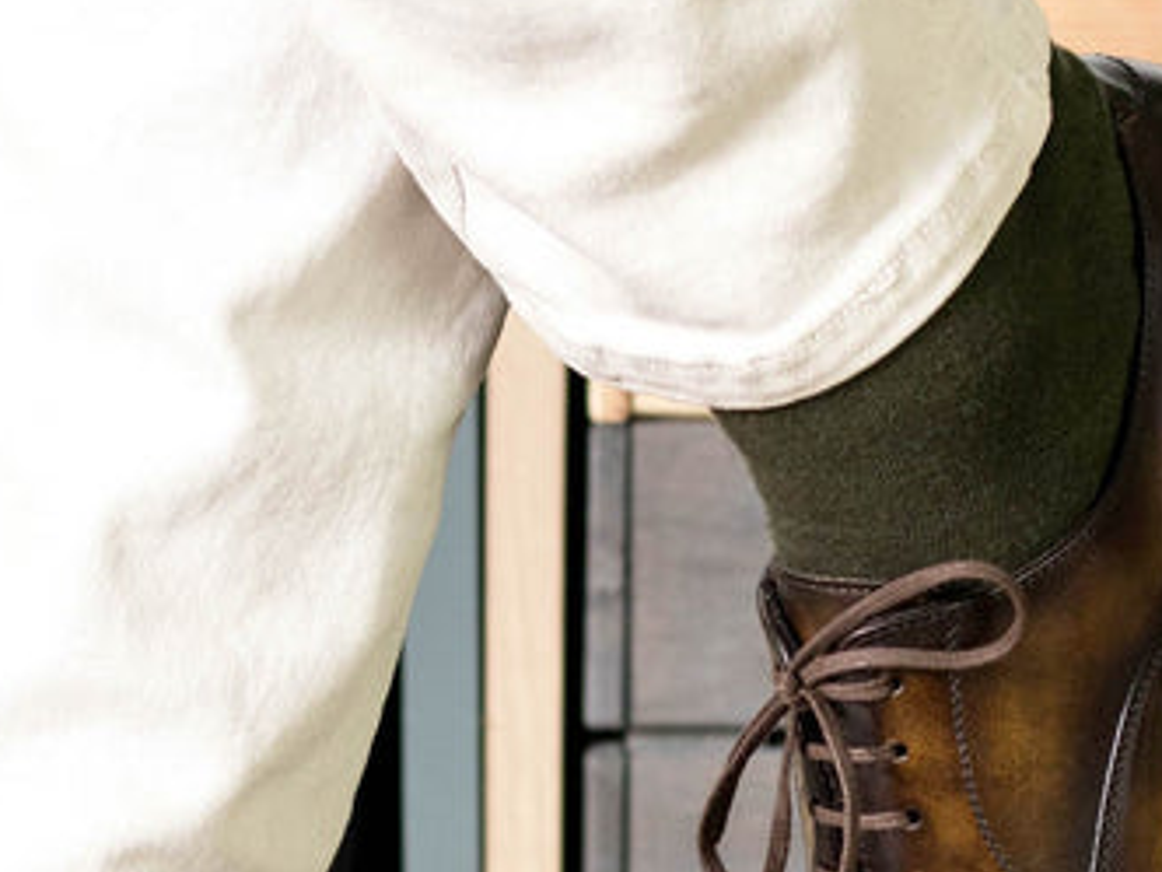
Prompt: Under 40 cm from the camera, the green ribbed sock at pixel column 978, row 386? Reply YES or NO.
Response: NO

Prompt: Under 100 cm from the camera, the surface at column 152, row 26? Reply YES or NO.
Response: YES

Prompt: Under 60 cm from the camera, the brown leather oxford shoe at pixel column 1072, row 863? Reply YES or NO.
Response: NO

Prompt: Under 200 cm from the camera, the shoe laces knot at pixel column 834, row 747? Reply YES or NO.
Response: YES

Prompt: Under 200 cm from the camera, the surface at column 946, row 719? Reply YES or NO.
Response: YES

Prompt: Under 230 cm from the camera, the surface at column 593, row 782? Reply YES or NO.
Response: YES

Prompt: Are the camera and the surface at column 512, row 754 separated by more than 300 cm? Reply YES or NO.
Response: NO

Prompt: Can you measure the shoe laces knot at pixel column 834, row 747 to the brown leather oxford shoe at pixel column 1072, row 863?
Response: approx. 5.0 cm

